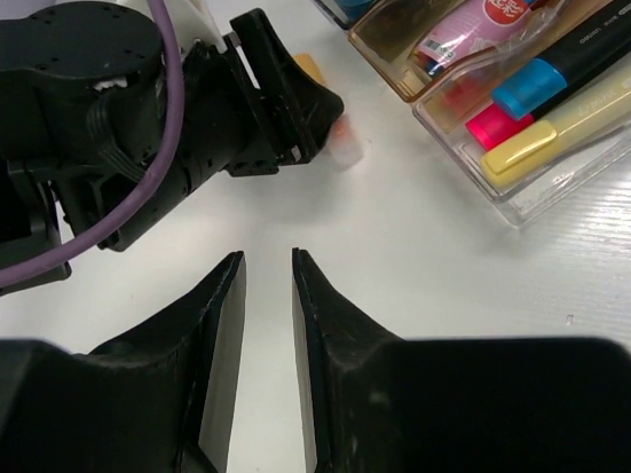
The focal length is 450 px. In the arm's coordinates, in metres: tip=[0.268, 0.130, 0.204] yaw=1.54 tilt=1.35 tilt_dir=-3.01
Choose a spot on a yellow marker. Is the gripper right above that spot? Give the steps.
Yellow marker: at (618, 94)
Where the gripper would land: (441, 326)
Error right in the image ≈ 0.122 m
Error up in the image ≈ 0.111 m
Image right, in the arm's axes = (cos(yaw), sin(yaw)) = (cos(1.54), sin(1.54)) = (0.031, 1.000)
Image up, in the arm's axes = (-sin(yaw), cos(yaw)) = (-1.000, 0.031)
Move = error right · image right + error up · image up = 0.122 · (0.031, 1.000) + 0.111 · (-1.000, 0.031) = (-0.107, 0.125) m
Target = tip + move = (0.268, 0.130) + (-0.107, 0.125) = (0.161, 0.255) m
Length of the move = √((-0.107)² + 0.125²) = 0.165 m
Lined up (within 0.02 m)? 0.165 ≥ 0.02, so no
